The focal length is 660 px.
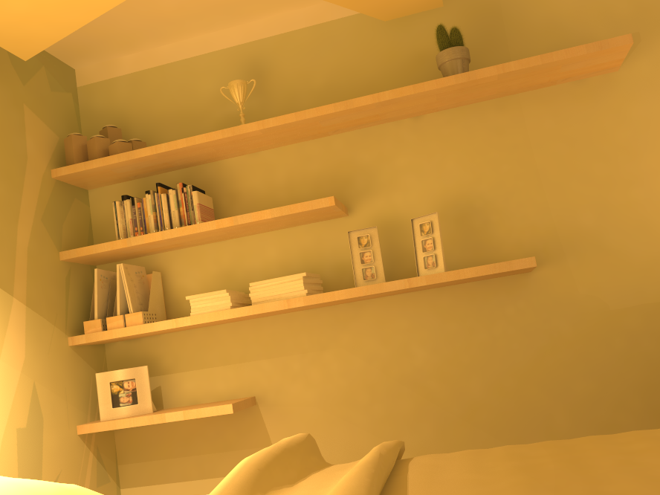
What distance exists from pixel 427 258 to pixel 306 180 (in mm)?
735

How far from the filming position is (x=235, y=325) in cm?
315

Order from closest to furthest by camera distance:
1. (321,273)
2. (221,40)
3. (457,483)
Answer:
(457,483) → (321,273) → (221,40)

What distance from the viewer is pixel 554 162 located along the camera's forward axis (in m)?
2.91

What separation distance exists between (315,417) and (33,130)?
186 cm

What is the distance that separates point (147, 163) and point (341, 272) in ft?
3.47

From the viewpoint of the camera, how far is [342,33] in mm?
3197

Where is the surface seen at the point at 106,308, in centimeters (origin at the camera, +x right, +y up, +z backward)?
(-106, -29, -313)

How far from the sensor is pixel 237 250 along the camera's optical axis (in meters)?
3.19

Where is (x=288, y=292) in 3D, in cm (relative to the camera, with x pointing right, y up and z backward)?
(-18, -19, -284)

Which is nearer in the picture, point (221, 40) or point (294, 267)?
point (294, 267)

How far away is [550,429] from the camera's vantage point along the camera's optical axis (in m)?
2.80

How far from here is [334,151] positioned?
10.3 ft

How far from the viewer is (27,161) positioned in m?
2.96

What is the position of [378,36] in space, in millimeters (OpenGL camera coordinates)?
(232, 1007, -3155)

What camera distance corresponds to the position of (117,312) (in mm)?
3107

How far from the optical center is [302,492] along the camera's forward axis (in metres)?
1.57

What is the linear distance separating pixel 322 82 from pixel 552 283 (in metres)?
1.42

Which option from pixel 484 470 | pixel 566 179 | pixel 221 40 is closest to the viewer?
pixel 484 470

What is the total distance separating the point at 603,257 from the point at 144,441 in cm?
229

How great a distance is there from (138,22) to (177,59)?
0.95 feet

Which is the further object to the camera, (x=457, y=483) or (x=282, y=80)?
(x=282, y=80)

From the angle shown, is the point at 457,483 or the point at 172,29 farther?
the point at 172,29
